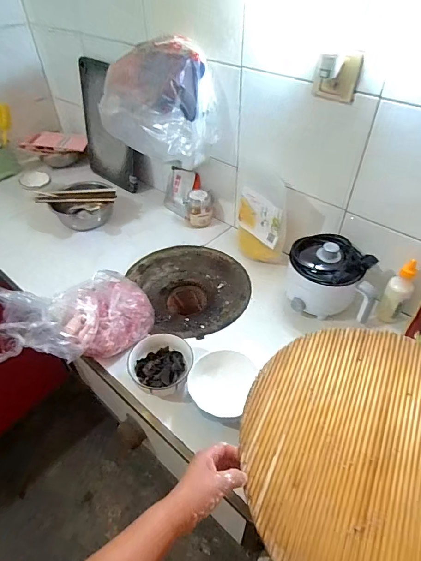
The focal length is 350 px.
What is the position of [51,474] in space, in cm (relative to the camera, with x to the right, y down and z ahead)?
(-58.6, 71.3, 129.2)

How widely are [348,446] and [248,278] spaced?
526mm

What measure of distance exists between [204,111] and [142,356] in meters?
0.640

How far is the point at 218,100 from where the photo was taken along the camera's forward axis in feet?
2.960

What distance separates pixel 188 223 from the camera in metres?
1.155

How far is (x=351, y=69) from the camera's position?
2.153 ft

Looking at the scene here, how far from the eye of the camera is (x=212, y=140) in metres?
0.984

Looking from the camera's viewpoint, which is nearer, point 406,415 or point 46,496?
point 406,415

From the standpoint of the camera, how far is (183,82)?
820 millimetres

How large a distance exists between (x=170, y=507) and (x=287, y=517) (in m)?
0.152

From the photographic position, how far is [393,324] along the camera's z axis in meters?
0.855

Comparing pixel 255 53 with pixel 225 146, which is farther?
pixel 225 146

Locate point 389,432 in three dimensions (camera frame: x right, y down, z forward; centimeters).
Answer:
(26.6, 22.6, 52.2)

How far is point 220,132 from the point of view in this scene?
37.81 inches

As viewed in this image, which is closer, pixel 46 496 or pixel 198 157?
pixel 198 157

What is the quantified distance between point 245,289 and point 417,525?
599mm

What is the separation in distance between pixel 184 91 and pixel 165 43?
0.392 ft

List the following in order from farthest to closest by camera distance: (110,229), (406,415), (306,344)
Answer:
1. (110,229)
2. (306,344)
3. (406,415)

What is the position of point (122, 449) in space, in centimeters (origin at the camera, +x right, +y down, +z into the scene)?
(-33.4, 64.3, 133.5)

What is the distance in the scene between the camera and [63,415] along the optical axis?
138.9 centimetres

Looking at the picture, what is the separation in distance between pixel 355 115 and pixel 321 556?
73.5 centimetres

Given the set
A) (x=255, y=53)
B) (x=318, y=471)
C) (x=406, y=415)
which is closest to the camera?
(x=318, y=471)

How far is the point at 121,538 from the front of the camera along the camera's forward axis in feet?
1.222
